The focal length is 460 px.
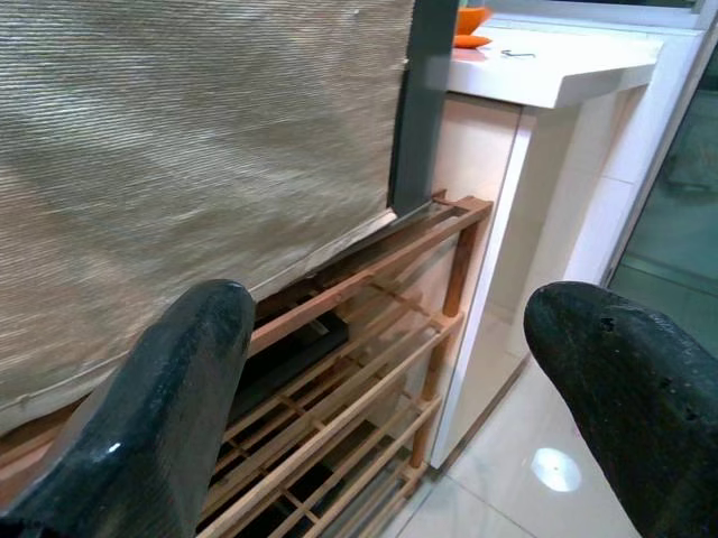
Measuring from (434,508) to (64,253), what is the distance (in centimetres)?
88.2

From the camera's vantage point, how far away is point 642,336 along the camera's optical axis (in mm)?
70

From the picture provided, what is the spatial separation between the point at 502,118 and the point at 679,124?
67.8cm

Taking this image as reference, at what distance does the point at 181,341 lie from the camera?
0.229 feet

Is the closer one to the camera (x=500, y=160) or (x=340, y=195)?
(x=340, y=195)

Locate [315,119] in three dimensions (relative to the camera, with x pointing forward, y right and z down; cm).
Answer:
(30.8, -2.8, -9.7)

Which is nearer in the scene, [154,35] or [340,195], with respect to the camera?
[154,35]

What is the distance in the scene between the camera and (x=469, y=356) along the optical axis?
0.752 metres

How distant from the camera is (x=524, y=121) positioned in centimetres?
54.5

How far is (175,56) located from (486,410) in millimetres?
1033

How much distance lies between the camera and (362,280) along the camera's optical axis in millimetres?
424

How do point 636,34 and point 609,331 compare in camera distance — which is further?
point 636,34

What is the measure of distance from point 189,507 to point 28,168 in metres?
0.181

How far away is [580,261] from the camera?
1.073 m

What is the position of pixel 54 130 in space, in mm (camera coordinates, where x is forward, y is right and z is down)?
(192, -128, -56)

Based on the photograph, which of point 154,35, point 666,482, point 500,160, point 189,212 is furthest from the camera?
point 500,160

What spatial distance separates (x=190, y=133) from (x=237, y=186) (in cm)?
4.4

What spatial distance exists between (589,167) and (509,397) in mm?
574

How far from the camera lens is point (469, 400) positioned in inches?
34.38

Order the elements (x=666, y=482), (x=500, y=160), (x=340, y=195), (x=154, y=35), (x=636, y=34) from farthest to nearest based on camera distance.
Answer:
(x=636, y=34), (x=500, y=160), (x=340, y=195), (x=154, y=35), (x=666, y=482)

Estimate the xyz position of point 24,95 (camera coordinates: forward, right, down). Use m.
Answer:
(0.182, -0.133, -0.067)

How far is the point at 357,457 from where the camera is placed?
2.166ft

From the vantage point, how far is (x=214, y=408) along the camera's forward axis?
0.265ft
